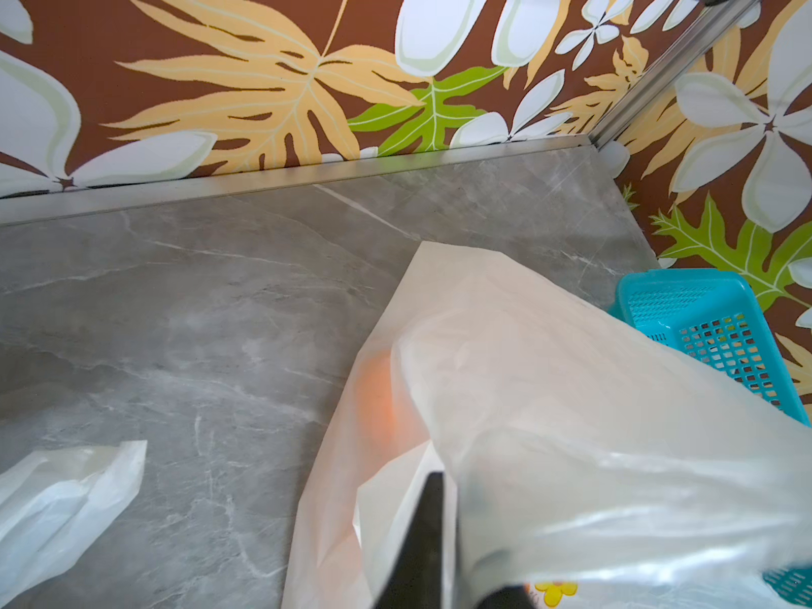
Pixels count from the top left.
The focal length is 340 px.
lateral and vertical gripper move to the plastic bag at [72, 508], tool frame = Left 5.8 in; down 1.6 in
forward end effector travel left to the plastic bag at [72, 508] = 0.9 in
